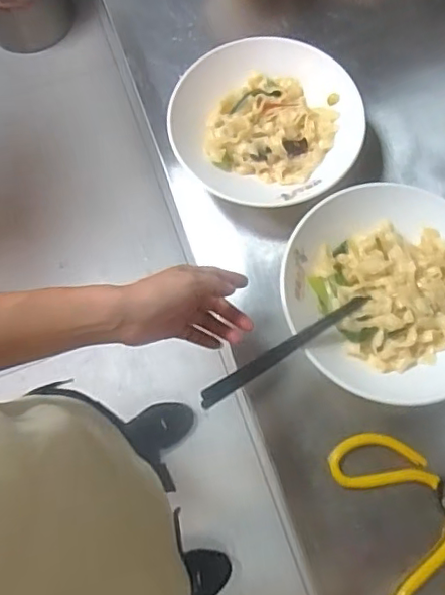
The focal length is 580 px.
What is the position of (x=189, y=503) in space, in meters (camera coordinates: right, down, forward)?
(-0.070, 0.425, 1.353)

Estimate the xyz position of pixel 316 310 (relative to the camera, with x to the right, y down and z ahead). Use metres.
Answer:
(0.100, 0.008, 0.629)

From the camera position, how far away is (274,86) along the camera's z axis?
0.707 meters

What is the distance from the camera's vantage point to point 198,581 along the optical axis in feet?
4.286

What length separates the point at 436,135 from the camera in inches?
28.97

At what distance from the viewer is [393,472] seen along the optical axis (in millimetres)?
622

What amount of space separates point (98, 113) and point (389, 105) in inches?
43.96

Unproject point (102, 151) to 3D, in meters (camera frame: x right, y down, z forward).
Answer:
(-0.349, -0.431, 1.640)

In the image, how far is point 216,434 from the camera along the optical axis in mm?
1398

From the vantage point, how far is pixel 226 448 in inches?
54.39

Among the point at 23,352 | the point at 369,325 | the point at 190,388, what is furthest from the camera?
the point at 190,388

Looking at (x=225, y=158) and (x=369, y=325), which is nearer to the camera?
(x=369, y=325)

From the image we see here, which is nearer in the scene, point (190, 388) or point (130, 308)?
point (130, 308)

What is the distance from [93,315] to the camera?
0.494 m

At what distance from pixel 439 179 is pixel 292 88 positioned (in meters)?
0.223

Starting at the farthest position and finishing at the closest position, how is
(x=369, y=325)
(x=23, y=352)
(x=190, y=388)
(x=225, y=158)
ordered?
(x=190, y=388)
(x=225, y=158)
(x=369, y=325)
(x=23, y=352)

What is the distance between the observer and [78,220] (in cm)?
161.8

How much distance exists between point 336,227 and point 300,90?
0.625 feet

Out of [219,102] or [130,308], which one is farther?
[219,102]

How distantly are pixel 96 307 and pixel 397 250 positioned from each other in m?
0.325

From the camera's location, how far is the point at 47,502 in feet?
1.119

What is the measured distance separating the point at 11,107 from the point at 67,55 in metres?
0.241

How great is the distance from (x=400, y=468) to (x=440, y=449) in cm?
4.6
